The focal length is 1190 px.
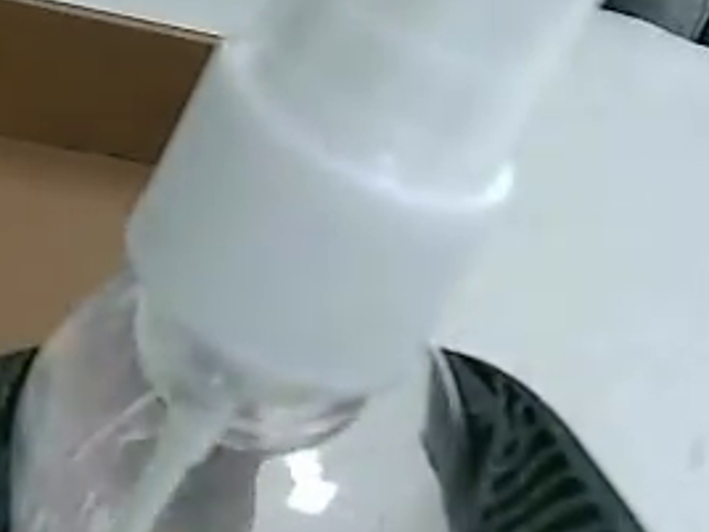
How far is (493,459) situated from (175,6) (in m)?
0.349

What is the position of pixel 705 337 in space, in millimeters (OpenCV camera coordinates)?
(107, 22, 381)

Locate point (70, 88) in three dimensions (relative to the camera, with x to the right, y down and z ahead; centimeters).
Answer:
(-8.5, -5.3, 35.1)

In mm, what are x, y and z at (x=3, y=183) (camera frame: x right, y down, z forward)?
(-106, -25, 351)

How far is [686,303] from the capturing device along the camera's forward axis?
15.37 inches

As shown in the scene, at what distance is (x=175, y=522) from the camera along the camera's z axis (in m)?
0.117

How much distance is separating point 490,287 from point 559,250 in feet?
0.110

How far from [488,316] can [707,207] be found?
4.10 inches

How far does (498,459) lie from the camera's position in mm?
116

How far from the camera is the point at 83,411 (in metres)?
0.118

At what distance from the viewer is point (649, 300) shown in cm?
38.9

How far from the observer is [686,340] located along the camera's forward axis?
37.8 cm

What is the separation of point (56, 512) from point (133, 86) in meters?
0.247

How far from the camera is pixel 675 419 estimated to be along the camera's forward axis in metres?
0.355

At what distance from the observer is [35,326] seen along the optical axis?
32.1 centimetres

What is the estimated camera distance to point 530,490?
11.2cm

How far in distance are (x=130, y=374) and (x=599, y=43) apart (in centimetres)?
40.4
